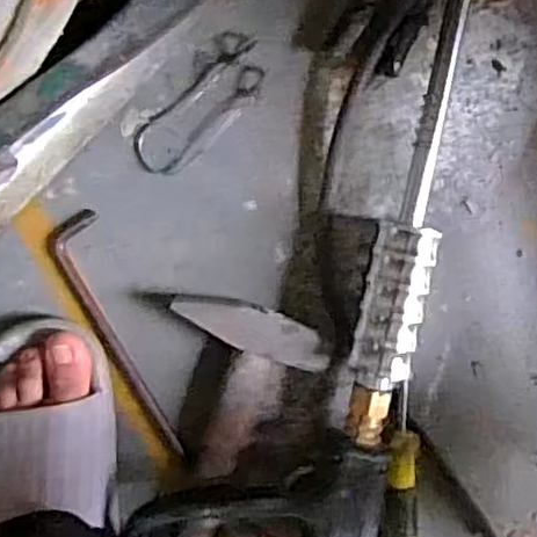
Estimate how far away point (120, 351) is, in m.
0.492
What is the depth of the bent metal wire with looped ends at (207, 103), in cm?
50.3
